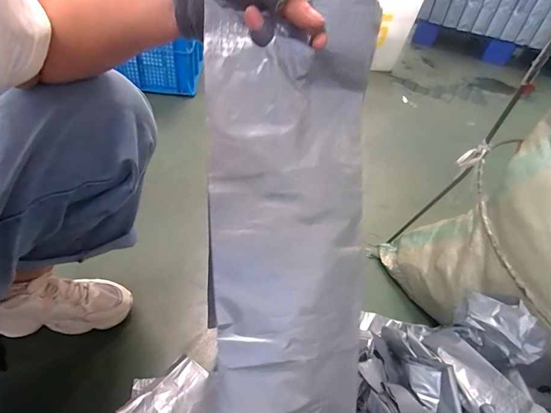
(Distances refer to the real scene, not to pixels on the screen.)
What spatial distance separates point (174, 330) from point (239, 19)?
552 mm

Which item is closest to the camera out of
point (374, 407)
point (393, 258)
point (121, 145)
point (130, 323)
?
point (121, 145)

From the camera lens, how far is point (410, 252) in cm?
77.8

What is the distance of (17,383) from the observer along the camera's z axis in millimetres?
544

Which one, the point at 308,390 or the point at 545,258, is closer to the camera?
the point at 308,390

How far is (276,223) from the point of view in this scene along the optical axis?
0.981 ft

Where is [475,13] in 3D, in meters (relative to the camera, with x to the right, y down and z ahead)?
(1.210, -1.158, 2.193)

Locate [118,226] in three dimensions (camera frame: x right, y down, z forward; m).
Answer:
(-0.267, 0.037, 0.574)

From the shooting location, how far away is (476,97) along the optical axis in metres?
1.846

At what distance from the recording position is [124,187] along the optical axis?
1.420 ft

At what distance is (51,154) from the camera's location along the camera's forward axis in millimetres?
388

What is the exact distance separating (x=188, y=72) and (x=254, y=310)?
128.4 cm

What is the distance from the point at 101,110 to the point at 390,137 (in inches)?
60.71

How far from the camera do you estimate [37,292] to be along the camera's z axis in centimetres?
55.9

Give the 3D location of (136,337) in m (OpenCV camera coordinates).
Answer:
(-0.267, 0.253, 0.627)

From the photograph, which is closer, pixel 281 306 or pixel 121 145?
pixel 281 306

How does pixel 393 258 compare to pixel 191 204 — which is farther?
pixel 191 204

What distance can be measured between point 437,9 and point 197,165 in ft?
7.152

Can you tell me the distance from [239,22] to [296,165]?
127mm

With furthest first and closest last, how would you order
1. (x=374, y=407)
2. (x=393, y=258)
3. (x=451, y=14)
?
1. (x=451, y=14)
2. (x=393, y=258)
3. (x=374, y=407)

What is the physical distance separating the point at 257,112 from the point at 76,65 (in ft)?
0.796

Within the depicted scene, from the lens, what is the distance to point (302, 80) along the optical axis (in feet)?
0.989

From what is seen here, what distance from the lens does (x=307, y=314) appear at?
294 mm
